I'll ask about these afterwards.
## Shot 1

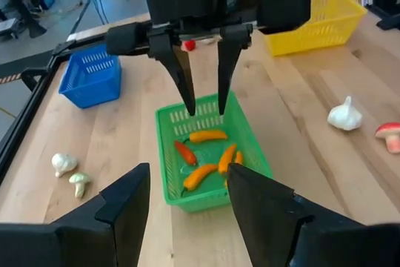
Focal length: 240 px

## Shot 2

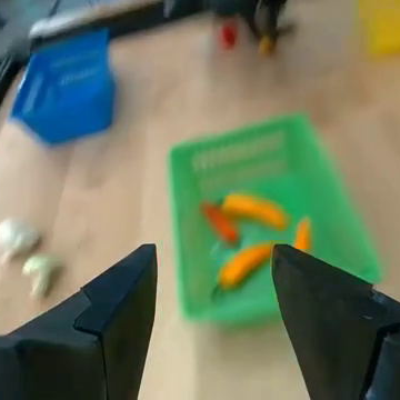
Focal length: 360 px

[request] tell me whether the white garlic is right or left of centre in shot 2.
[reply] left
